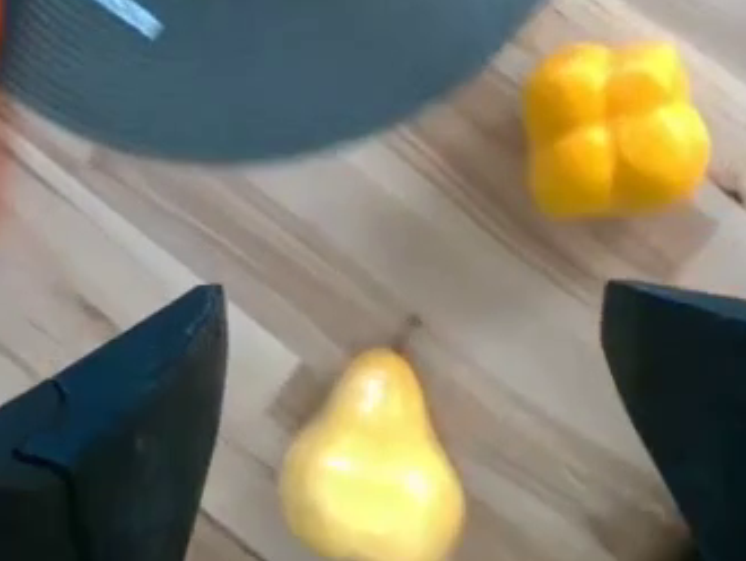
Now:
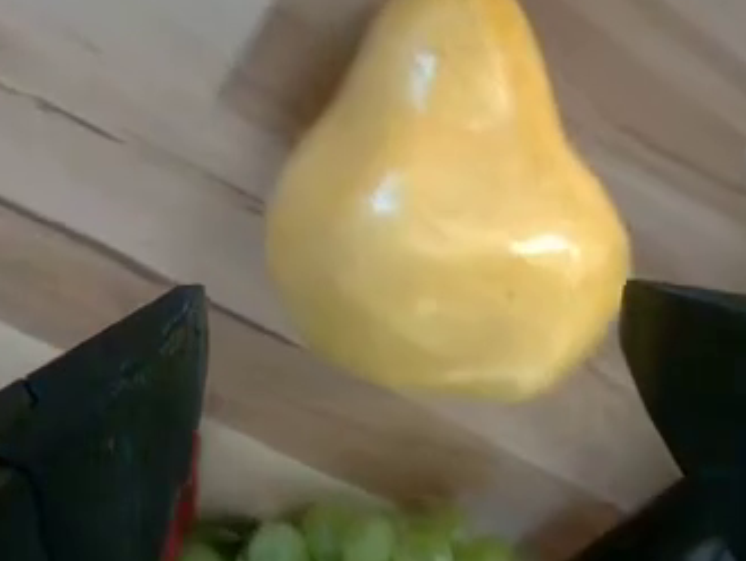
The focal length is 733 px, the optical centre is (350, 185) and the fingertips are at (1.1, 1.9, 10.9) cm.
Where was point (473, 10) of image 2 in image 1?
[381, 364]
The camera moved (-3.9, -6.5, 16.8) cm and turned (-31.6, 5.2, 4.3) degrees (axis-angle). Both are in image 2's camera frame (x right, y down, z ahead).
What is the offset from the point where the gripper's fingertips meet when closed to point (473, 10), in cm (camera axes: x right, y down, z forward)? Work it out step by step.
In image 1: (381, 364)
Lens distortion: small
With the camera's turn undone = (381, 364) rotated by (31.6, -5.2, -4.3) degrees = (311, -52)
Disparity in x = 311 - 473 = -162 px
Pixels from centre = 311 - 350 = -39 px
Depth = (focal length * move right - pixels from centre * move ahead) / disparity = (733 * (-3.9) - (-39) * 16.8) / (-162) = (-2858.7 - (-655.2)) / (-162) = -2203.5 / (-162) = 13.6 cm
Right of the camera = (x - centre x) * depth / focal length = (473 - 350) * 13.6 / 733 = 2.3 cm
Down from the camera = (y - centre y) * depth / focal length = (10 - 185) * 13.6 / 733 = -3.2 cm
Offset = (right, down, depth) - fingertips = (2.3, -3.2, 13.6) - (1.1, 1.9, 10.9) = (1.2, -5.1, 2.7) cm
Between the fingers? no
